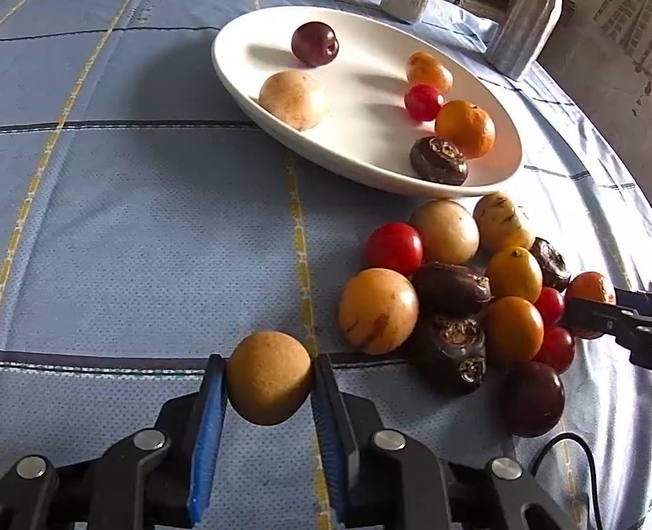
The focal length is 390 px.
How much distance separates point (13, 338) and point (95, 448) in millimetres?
66

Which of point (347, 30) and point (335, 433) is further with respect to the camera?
point (347, 30)

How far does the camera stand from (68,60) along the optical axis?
248mm

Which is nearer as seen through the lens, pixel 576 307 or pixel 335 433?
pixel 335 433

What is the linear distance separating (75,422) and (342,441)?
12.1 cm

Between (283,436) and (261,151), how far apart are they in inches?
6.72

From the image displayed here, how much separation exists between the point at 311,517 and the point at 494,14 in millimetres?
1692

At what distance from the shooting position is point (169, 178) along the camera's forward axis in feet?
0.680

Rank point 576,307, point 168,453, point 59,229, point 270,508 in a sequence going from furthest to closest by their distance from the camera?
1. point 576,307
2. point 59,229
3. point 270,508
4. point 168,453

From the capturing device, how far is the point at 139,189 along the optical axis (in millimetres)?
198

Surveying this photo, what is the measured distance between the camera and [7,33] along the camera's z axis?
25.3 cm

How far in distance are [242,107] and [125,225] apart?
9.8 cm

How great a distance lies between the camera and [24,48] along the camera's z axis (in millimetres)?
245

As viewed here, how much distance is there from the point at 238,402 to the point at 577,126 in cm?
58.1

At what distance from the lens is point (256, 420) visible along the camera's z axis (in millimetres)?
108

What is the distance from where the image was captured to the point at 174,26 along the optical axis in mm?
314

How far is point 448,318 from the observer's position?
0.186 meters

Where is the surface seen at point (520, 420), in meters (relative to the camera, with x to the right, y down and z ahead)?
(0.099, 0.075, 0.166)

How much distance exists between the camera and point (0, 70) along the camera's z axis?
0.219 metres

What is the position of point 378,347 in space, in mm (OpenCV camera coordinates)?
(24, 36, 171)

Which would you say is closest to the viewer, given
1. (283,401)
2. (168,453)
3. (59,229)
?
(168,453)

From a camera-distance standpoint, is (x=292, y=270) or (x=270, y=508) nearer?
(x=270, y=508)

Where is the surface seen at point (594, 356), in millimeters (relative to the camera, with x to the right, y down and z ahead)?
(203, 65, 233)
